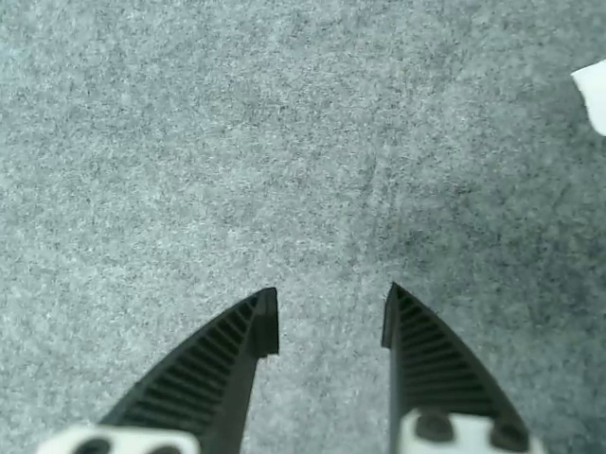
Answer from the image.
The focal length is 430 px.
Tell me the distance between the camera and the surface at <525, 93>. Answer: 19.0 cm
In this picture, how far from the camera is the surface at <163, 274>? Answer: 21.4 cm
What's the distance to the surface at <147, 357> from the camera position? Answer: 21.3 cm
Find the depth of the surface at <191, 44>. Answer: 21.9 cm
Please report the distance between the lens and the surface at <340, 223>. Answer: 20.0 cm
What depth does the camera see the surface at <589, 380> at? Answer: 17.8 cm
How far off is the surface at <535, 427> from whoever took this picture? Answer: 18.1 cm
